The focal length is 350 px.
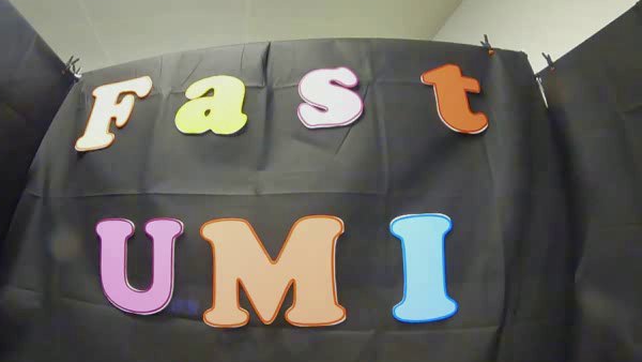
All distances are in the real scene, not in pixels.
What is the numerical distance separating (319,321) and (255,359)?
19.5 centimetres

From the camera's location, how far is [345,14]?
215.9 cm

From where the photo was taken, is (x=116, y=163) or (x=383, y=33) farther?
(x=383, y=33)

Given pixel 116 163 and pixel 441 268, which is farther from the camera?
pixel 116 163

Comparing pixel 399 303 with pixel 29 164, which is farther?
pixel 29 164

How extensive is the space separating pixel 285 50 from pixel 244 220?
2.252 ft

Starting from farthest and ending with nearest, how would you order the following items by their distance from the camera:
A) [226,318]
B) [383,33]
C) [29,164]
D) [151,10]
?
1. [383,33]
2. [151,10]
3. [29,164]
4. [226,318]

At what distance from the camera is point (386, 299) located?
0.809 meters

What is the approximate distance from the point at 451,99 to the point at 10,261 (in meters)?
1.559

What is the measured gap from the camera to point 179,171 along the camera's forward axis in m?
0.946

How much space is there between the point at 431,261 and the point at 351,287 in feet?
0.720

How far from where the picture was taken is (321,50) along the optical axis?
1.148m

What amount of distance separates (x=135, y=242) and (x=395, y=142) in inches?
30.90

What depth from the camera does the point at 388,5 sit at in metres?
2.095

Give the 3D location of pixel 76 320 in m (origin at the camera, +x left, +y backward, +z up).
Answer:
(0.697, -0.753, -0.427)

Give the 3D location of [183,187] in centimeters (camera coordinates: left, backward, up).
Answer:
(37.7, -92.7, -1.2)

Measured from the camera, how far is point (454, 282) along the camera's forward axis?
32.23 inches

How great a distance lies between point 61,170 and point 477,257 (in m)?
1.289

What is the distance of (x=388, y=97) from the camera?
105.2cm

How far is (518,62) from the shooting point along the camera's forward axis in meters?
1.119

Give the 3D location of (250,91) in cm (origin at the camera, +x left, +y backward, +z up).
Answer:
(20.6, -106.6, 32.5)

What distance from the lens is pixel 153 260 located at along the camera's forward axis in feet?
2.732

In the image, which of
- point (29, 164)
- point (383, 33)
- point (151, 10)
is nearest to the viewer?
point (29, 164)
